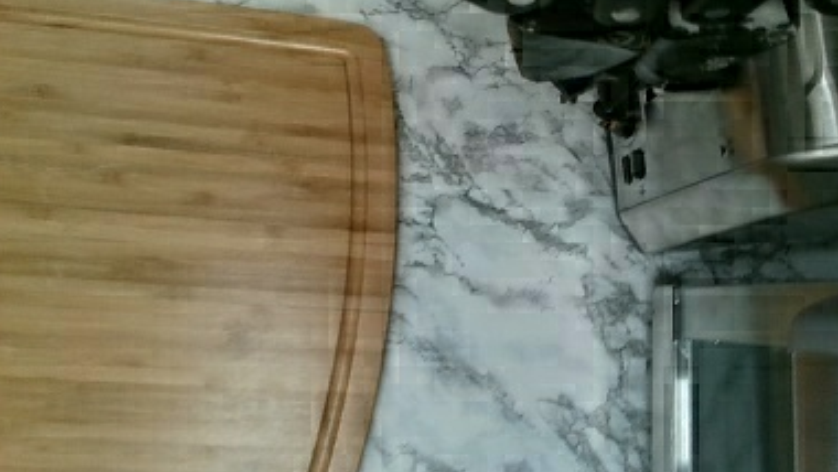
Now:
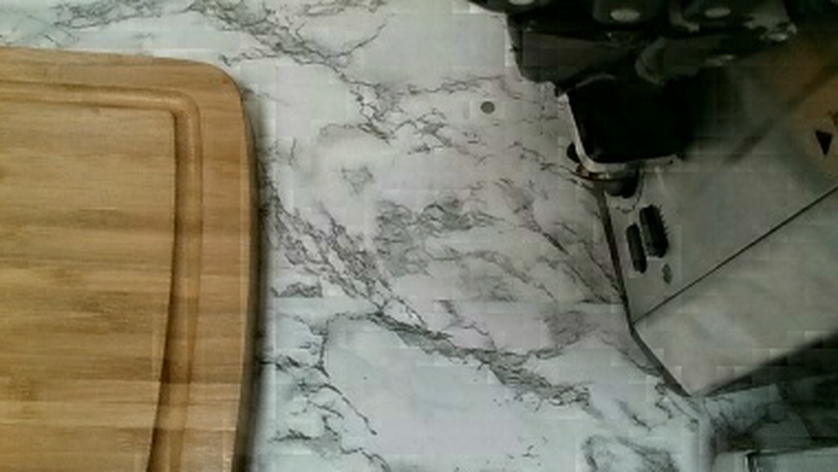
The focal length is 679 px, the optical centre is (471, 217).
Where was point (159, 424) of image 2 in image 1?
[350, 254]
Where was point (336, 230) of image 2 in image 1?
[439, 140]
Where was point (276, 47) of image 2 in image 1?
[397, 5]
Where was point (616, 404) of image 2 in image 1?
[602, 256]
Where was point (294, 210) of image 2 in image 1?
[413, 125]
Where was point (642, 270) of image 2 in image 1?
[629, 183]
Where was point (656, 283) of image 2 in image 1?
[635, 192]
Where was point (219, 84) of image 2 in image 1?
[370, 42]
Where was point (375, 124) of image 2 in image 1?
[463, 67]
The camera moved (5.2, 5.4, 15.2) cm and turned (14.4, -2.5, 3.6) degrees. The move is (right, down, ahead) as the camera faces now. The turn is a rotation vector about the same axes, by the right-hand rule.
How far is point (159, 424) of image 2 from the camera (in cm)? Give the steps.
In image 1: (350, 254)
Lens distortion: small
With the camera's turn undone = (350, 254) rotated by (-14.4, 2.5, -3.6) degrees = (384, 437)
Disparity in x = 384 − 159 = 225 px
Pixels from centre = 384 − 471 = -87 px
Depth = (focal length × move right − pixels from centre × move ahead) ÷ disparity = (679 × 5.2 − (-87) × 15.2) ÷ 225 = (3530.8 − (-1322.4)) ÷ 225 = 4853.2 ÷ 225 = 21.6 cm
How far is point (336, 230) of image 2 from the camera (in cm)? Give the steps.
In image 1: (439, 140)
Lens distortion: small
With the camera's turn undone = (439, 140) rotated by (-14.4, 2.5, -3.6) degrees = (469, 313)
Disparity in x = 469 − 336 = 133 px
Pixels from centre = 469 − 471 = -2 px
Depth = (focal length × move right − pixels from centre × move ahead) ÷ disparity = (679 × 5.2 − (-2) × 15.2) ÷ 133 = (3530.8 − (-30.4)) ÷ 133 = 3561.2 ÷ 133 = 26.8 cm
